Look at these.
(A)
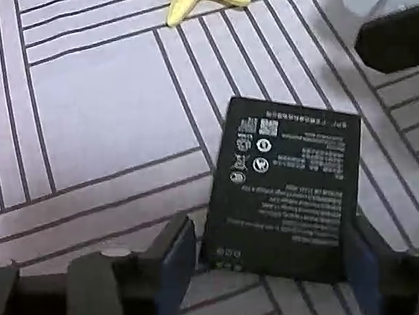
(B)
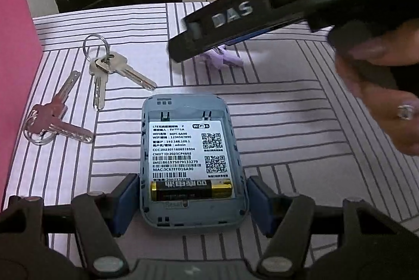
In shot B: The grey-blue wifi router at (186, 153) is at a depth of 16.2 centimeters.
